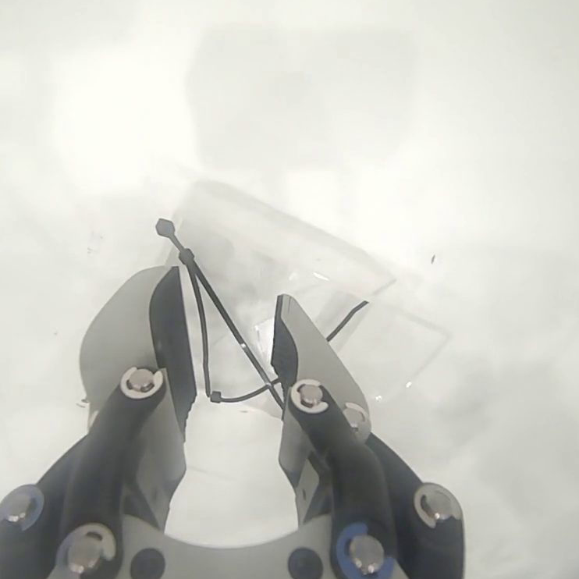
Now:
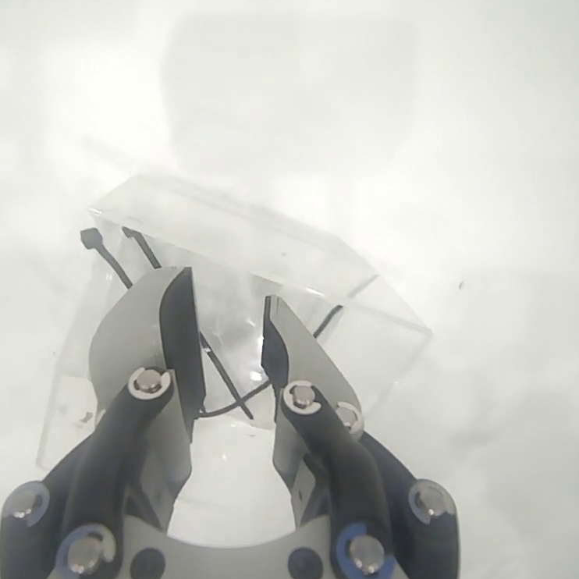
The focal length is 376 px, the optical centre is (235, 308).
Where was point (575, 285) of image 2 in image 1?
[549, 257]
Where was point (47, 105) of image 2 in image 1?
[51, 102]
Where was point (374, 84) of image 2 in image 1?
[344, 73]
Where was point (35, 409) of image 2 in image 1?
[44, 388]
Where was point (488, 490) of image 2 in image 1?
[481, 465]
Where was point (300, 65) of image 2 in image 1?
[275, 58]
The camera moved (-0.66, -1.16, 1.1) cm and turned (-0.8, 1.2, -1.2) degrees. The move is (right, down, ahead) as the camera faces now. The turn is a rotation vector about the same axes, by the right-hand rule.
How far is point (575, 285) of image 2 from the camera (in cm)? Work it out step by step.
Same point in image 1: (549, 257)
Lens distortion: too large to triangulate
Depth ≈ 14.1 cm
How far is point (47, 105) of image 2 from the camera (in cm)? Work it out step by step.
Same point in image 1: (51, 102)
Lens distortion: too large to triangulate
Depth ≈ 11.0 cm
